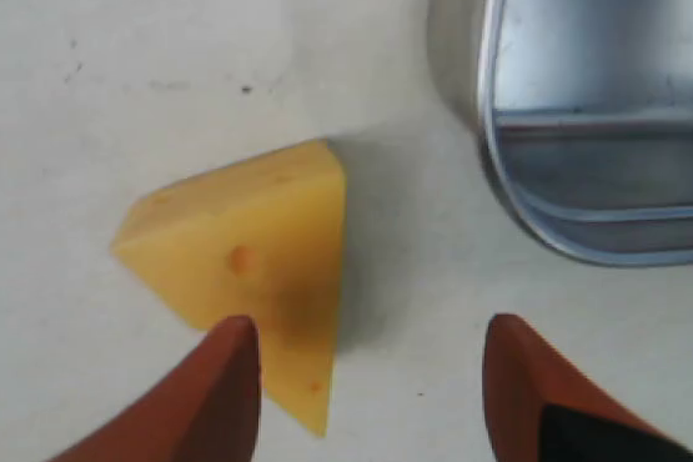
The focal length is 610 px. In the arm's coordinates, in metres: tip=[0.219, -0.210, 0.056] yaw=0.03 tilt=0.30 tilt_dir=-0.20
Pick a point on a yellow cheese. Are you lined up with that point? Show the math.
Yellow cheese: at (249, 259)
Spot straight below the gripper: (341, 296)
Offset right in the image ≈ -0.021 m
Offset up in the image ≈ 0.013 m
Image right, in the arm's axes = (cos(yaw), sin(yaw)) = (cos(0.03), sin(0.03)) = (1.000, 0.030)
Image up, in the arm's axes = (-sin(yaw), cos(yaw)) = (-0.030, 1.000)
Move = offset right × image right + offset up × image up = -0.021 × (1.000, 0.030) + 0.013 × (-0.030, 1.000) = (-0.021, 0.012) m
Target = tip + move = (0.219, -0.210) + (-0.021, 0.012) = (0.198, -0.198) m
Distance to move = √((-0.021)² + 0.012²) = 0.024 m
Lined up (within 0.02 m)? 0.024 ≥ 0.02, so no
